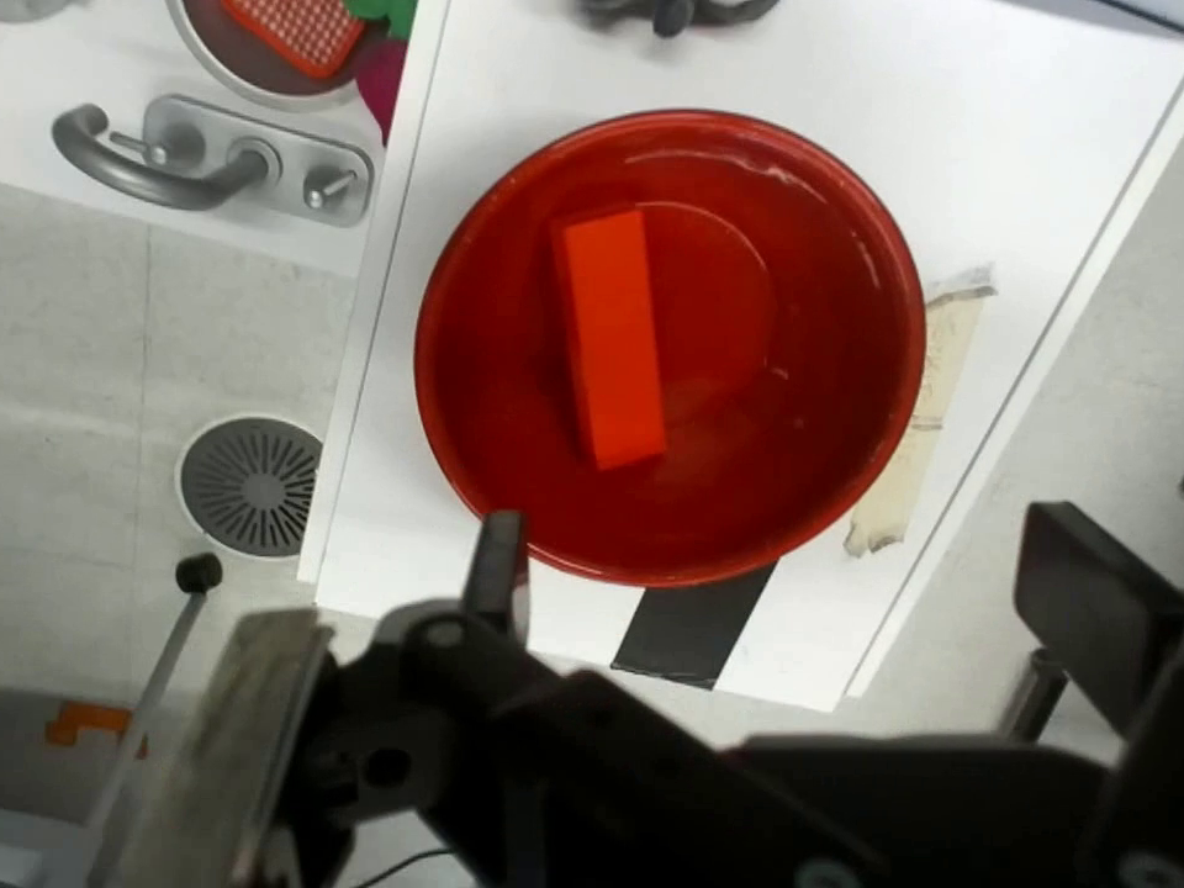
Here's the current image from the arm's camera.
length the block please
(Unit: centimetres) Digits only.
8.5
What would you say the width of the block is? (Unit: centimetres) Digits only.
2.9
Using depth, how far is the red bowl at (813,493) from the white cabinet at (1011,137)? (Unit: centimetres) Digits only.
13.7
